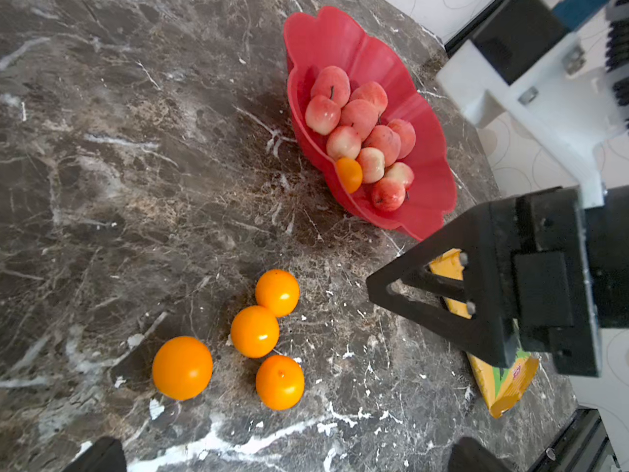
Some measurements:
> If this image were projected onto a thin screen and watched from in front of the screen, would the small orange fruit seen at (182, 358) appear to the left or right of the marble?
right
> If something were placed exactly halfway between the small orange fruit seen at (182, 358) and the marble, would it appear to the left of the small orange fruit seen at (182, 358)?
yes
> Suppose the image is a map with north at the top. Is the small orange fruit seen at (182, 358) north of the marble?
no
